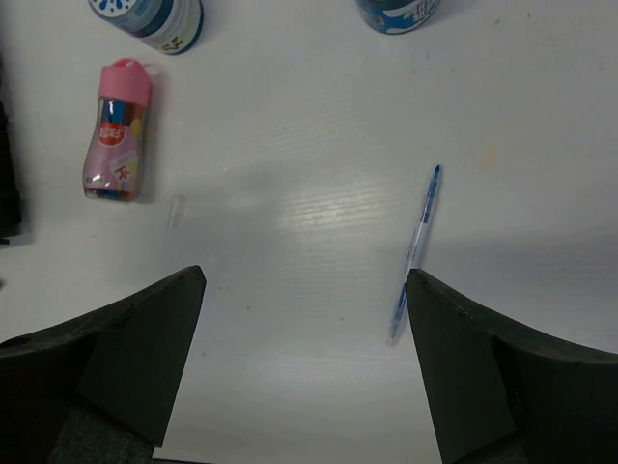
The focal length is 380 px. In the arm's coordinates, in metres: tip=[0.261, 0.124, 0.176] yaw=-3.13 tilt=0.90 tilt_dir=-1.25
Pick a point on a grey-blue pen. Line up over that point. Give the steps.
Grey-blue pen: at (419, 239)
Where the gripper would land: (385, 248)
Error right in the picture ≈ 0.026 m
Error up in the picture ≈ 0.008 m
Picture right, in the arm's axes = (cos(yaw), sin(yaw)) = (cos(-3.13), sin(-3.13)) = (-1.000, -0.012)
Picture up, in the arm's axes = (-sin(yaw), cos(yaw)) = (0.012, -1.000)
Move = error right · picture right + error up · picture up = 0.026 · (-1.000, -0.012) + 0.008 · (0.012, -1.000) = (-0.026, -0.008) m
Target = tip + move = (0.261, 0.124) + (-0.026, -0.008) = (0.235, 0.116) m
Distance to move = √((-0.026)² + (-0.008)²) = 0.027 m
Lined up before the move (within 0.02 m)? 0.027 ≥ 0.02, so no
